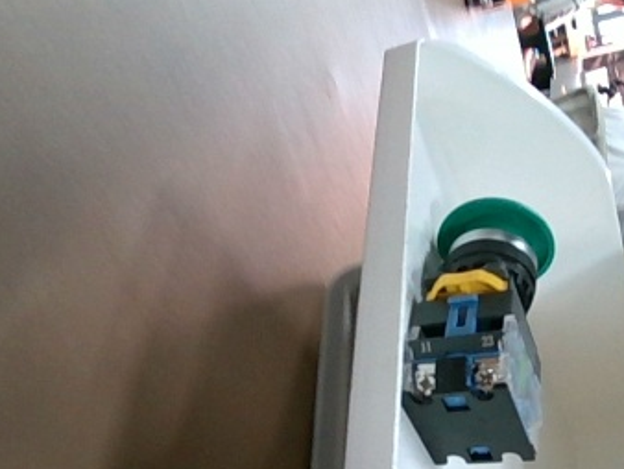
From where this photo was taken, how far away is the button @ (477, 329)?
18.3 cm
At what distance from the camera does the wall @ (370, 228) appear?
18.8 cm
Verify: point (174, 375) has smaller depth from the camera than point (287, 0). Return a boolean.
true
How far apart are the button @ (477, 329) and point (545, 416) in real space, point to point?
13.0 cm
Find the distance between point (312, 154) and the wall @ (370, 228).
18.7 cm
How far does the camera sit from point (545, 416)?
28.8 cm
